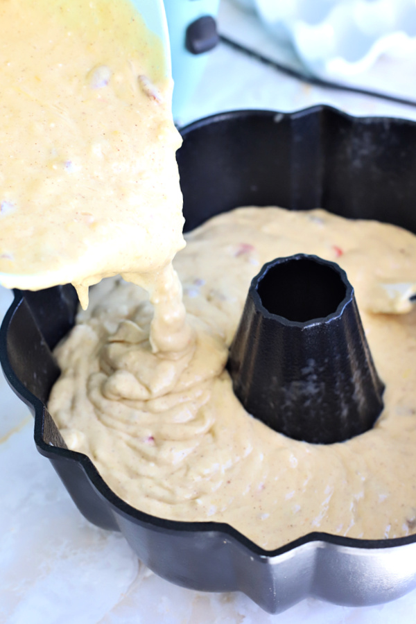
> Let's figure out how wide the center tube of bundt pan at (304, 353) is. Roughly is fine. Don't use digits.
Three inches.
